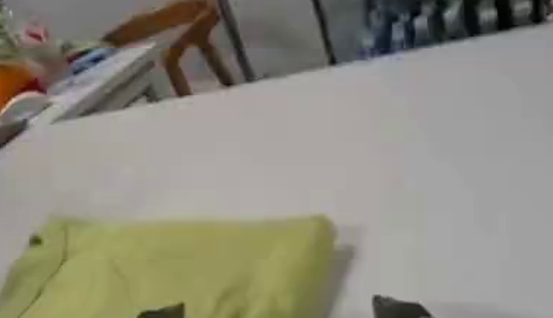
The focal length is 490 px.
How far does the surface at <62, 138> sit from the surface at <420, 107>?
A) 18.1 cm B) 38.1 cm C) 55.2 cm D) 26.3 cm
C) 55.2 cm
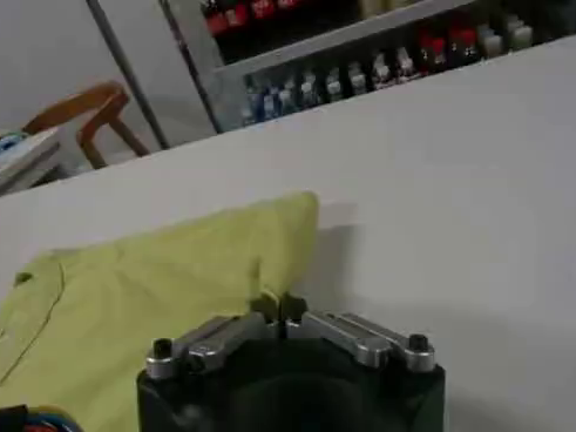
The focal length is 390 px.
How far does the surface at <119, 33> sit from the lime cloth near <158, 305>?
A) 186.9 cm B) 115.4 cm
A) 186.9 cm
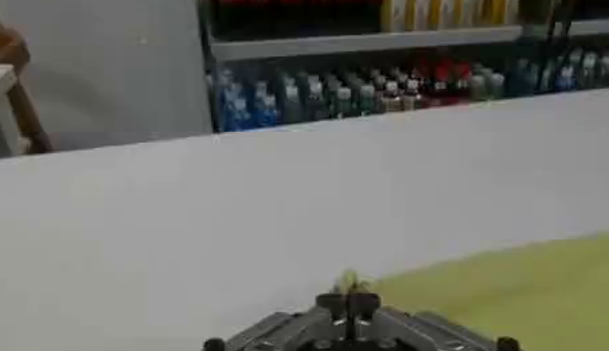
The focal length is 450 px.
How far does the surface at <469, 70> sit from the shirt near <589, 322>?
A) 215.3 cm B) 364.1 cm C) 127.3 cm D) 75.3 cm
C) 127.3 cm
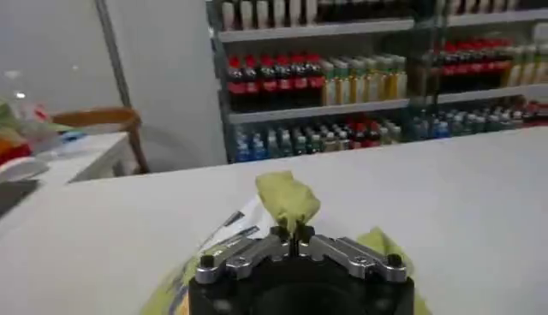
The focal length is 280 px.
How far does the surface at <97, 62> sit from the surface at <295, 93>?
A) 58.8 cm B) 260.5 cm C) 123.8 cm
C) 123.8 cm
